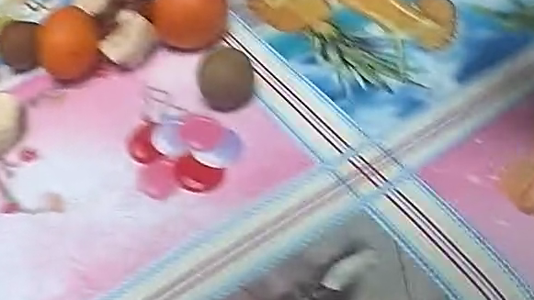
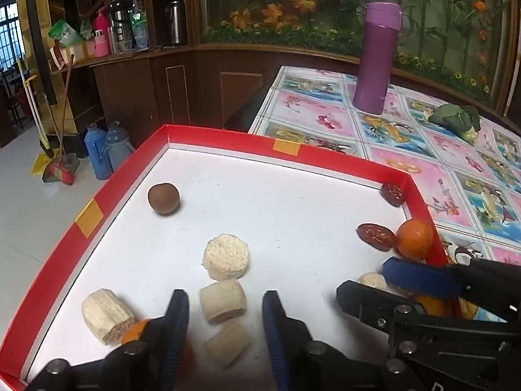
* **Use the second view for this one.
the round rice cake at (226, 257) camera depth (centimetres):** 15.8
